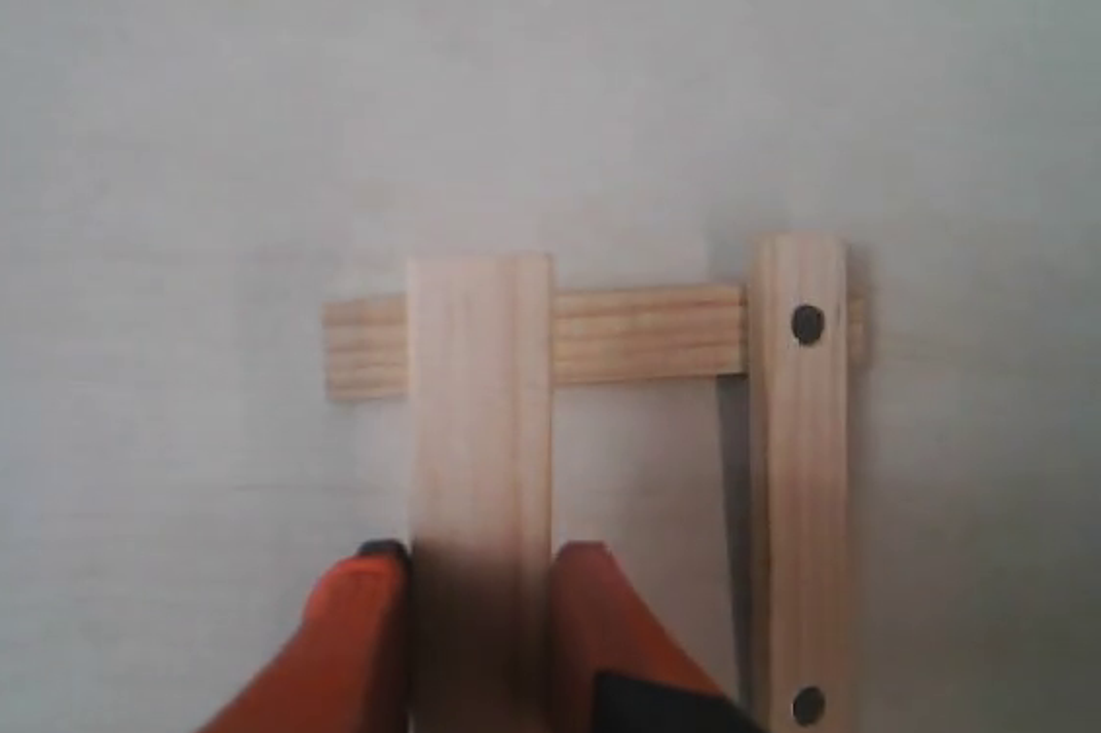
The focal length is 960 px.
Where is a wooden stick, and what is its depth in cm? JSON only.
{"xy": [480, 312], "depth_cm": 10.8}
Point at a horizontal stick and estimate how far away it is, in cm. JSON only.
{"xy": [669, 332], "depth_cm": 18.3}
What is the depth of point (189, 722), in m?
0.162
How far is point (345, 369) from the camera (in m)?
0.171
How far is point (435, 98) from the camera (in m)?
0.180
